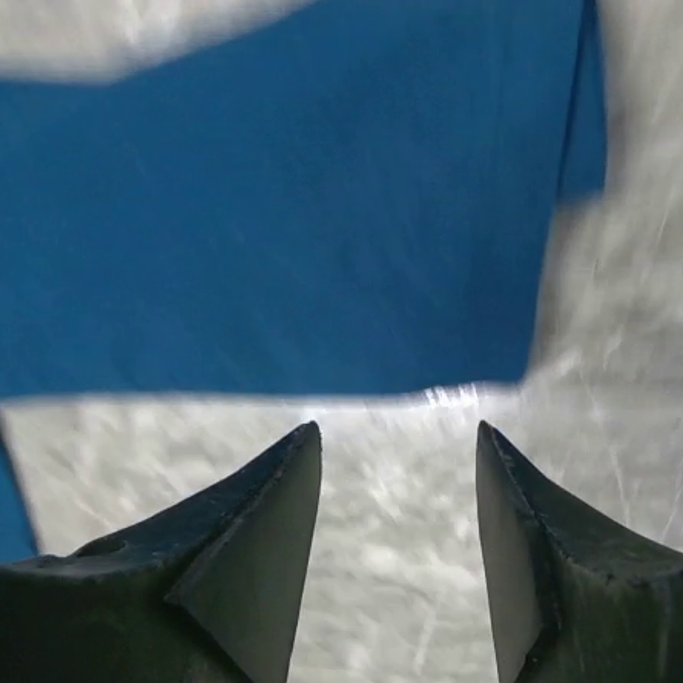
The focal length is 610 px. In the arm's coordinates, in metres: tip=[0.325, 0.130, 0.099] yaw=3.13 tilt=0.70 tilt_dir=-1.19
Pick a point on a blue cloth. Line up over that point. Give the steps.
Blue cloth: at (254, 201)
Where the gripper would land: (468, 370)
Gap right in the picture ≈ -0.081 m
Gap up in the picture ≈ 0.060 m
Picture right, in the arm's axes = (cos(yaw), sin(yaw)) = (cos(3.13), sin(3.13)) = (-1.000, 0.012)
Picture up, in the arm's axes = (-sin(yaw), cos(yaw)) = (-0.012, -1.000)
Move = gap right · picture right + gap up · picture up = -0.081 · (-1.000, 0.012) + 0.060 · (-0.012, -1.000) = (0.080, -0.061) m
Goal = tip + move = (0.325, 0.130) + (0.080, -0.061) = (0.405, 0.069) m
Length of the move = √(0.080² + (-0.061)²) = 0.101 m
Lined up to begin with (within 0.02 m)? 0.101 ≥ 0.02, so no
